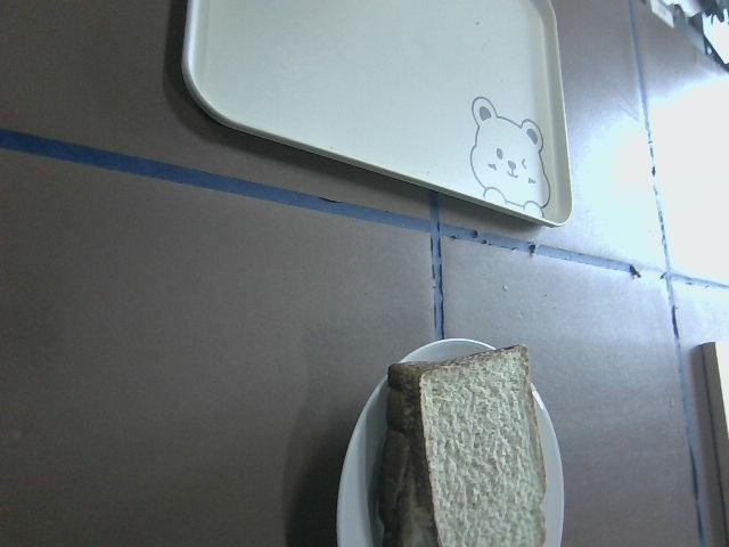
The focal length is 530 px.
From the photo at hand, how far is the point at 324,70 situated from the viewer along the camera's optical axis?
1.199ft

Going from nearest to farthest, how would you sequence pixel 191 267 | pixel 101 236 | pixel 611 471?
pixel 101 236
pixel 191 267
pixel 611 471

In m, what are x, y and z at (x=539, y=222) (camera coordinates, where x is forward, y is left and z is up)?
(0.499, -0.164, 0.051)

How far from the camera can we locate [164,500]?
253 millimetres

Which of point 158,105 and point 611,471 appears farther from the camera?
point 611,471

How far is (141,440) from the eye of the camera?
0.826 feet

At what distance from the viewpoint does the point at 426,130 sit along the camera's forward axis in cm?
42.7

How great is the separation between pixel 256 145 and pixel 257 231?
2.16 inches

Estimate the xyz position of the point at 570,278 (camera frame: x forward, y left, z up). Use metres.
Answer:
(0.530, -0.205, -0.002)

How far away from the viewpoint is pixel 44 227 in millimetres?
243

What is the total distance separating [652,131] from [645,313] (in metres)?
0.288

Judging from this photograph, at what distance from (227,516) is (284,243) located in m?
0.154

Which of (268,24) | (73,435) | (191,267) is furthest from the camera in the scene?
(268,24)

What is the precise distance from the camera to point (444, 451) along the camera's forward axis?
11.41 inches

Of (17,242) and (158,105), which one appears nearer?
(17,242)

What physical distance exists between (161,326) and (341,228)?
0.135 metres

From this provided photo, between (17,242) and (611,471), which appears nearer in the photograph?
(17,242)

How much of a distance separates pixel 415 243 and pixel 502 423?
143 millimetres

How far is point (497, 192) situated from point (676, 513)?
419mm

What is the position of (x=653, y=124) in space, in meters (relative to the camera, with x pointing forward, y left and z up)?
(0.755, -0.412, 0.217)

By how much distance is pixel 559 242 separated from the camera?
0.530m

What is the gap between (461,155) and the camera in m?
0.451

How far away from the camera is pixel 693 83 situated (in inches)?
35.95
